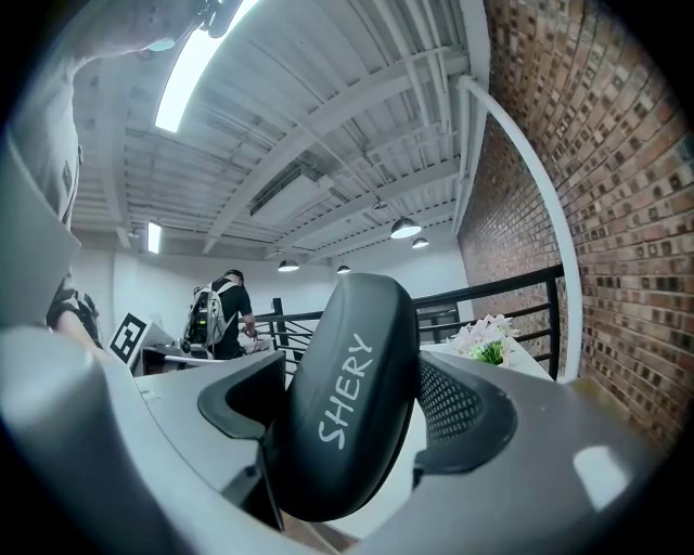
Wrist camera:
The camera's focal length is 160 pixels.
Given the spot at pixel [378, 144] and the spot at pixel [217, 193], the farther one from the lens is the spot at pixel [217, 193].
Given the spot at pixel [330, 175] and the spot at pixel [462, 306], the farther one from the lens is the spot at pixel [462, 306].
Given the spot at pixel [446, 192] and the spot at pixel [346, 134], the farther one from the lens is the spot at pixel [446, 192].
